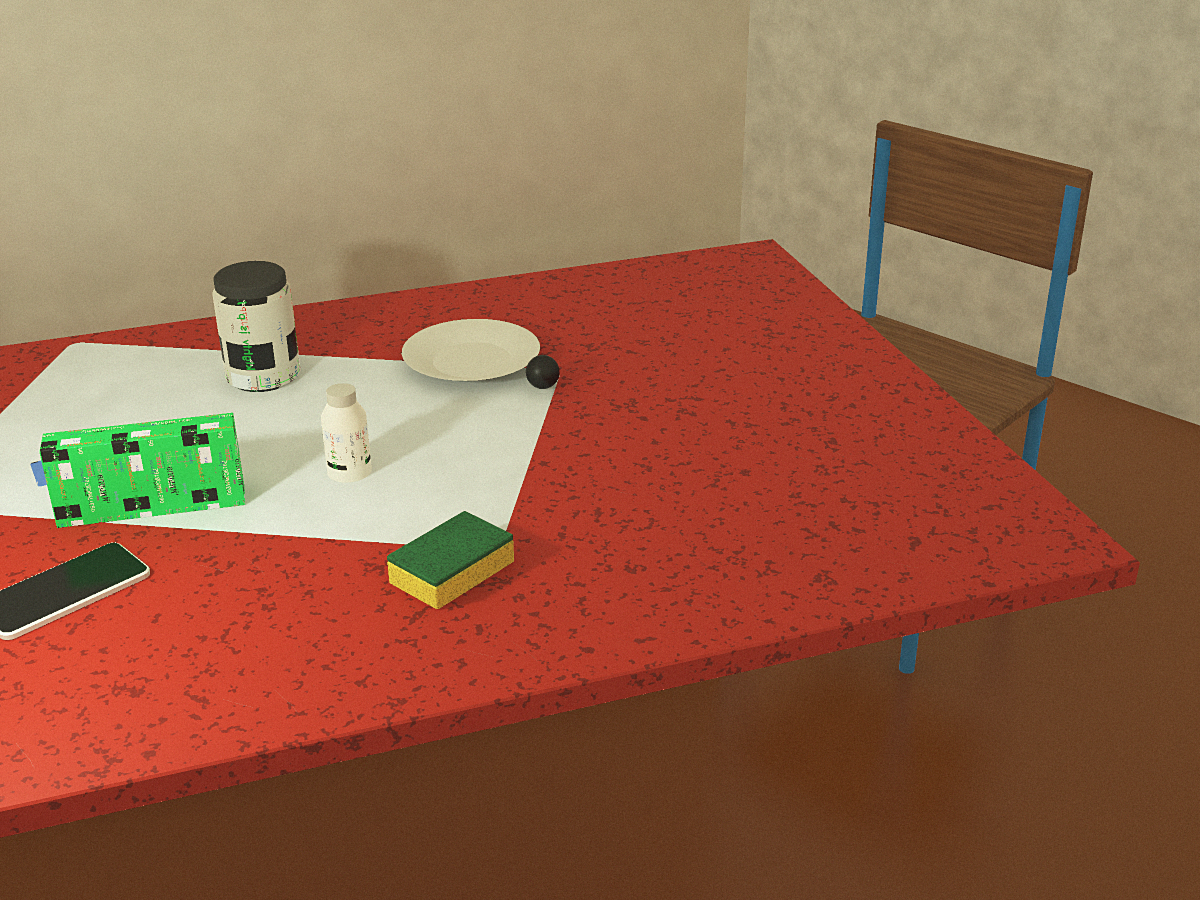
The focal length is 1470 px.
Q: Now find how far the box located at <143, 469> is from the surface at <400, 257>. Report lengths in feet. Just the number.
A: 2.4
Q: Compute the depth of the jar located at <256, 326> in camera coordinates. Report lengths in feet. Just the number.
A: 5.5
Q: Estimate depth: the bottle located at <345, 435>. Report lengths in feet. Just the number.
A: 5.0
